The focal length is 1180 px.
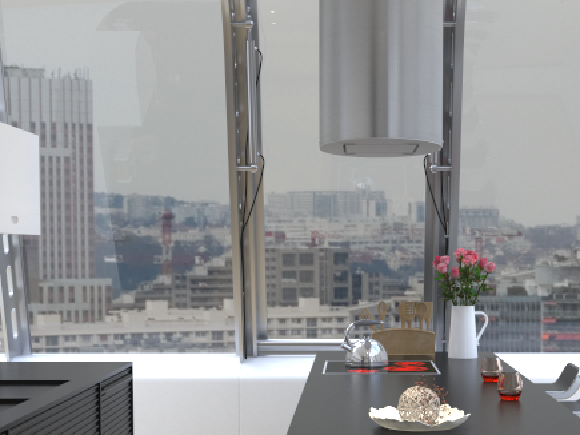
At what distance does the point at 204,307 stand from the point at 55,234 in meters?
1.09

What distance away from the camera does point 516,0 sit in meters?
7.28

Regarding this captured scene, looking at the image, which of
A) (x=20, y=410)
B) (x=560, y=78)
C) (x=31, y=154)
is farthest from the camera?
(x=560, y=78)

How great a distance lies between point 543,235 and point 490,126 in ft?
2.67

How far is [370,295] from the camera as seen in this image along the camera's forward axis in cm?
789

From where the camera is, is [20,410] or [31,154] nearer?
[20,410]

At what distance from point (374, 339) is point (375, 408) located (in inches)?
80.8

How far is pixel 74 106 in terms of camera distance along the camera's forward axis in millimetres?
7678

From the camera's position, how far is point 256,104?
7582 mm

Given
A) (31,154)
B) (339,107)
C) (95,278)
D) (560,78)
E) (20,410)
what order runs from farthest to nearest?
1. (95,278)
2. (560,78)
3. (31,154)
4. (339,107)
5. (20,410)

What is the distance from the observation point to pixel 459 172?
7.62 meters

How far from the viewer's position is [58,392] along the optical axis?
16.0 ft

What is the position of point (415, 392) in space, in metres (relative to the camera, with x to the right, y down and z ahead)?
(0.41, 0.58, 3.85)

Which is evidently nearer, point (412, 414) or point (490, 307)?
point (412, 414)

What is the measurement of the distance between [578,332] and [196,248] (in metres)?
2.62

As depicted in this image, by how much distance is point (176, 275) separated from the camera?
7932mm

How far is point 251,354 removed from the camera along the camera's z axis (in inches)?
316

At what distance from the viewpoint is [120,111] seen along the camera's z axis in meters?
7.67

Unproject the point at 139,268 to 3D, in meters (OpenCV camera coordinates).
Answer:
(-1.00, 0.35, 7.93)

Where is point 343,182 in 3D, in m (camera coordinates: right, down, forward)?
(0.35, -0.23, 7.70)

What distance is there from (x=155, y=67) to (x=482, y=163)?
84.8 inches

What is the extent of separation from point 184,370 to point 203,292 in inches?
22.8
